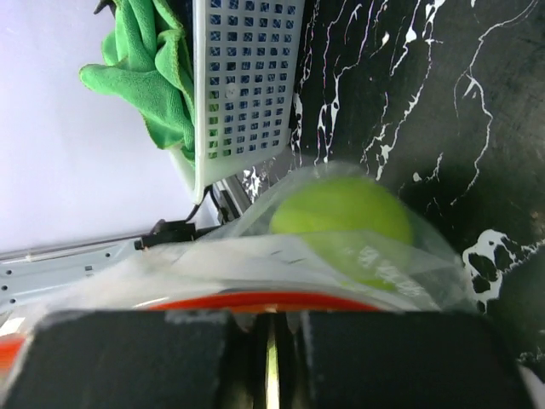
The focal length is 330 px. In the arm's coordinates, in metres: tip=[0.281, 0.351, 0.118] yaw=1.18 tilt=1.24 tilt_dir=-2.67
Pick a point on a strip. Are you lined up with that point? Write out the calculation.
Strip: pixel (256, 302)
Where the gripper would land if it went straight down: (441, 224)
Error right in the picture ≈ 0.057 m (as if seen from straight overhead; perspective puts the point's pixel left of the landing spot)
Error up in the picture ≈ 0.008 m (as if seen from straight overhead; perspective puts the point's pixel below the landing spot)
Picture right, in the arm's axes = (cos(yaw), sin(yaw)) = (cos(1.18), sin(1.18)) = (0.381, 0.925)
Picture up, in the arm's axes = (-sin(yaw), cos(yaw)) = (-0.925, 0.381)
Move = error right * picture right + error up * picture up = 0.057 * (0.381, 0.925) + 0.008 * (-0.925, 0.381) = (0.014, 0.056) m
Goal = tip + move = (0.281, 0.351) + (0.014, 0.056) = (0.295, 0.407) m
Length of the move = sqrt(0.014^2 + 0.056^2) = 0.058 m
Lined up (within 0.02 m)? 0.058 >= 0.02, so no
